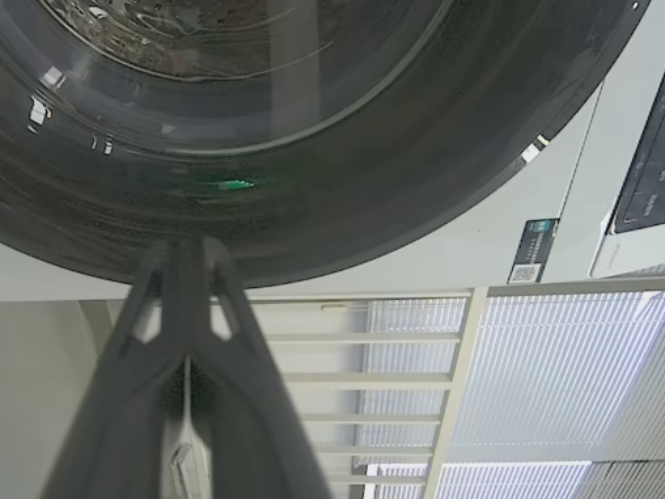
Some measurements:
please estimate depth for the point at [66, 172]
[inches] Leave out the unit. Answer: 15.9
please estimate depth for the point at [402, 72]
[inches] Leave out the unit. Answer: 16.1
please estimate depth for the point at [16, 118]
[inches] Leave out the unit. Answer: 14.9
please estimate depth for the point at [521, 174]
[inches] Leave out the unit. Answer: 19.7
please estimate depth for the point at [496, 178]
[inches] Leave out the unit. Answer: 16.9
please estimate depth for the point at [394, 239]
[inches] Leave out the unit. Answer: 17.8
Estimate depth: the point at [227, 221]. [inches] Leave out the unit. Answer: 17.3
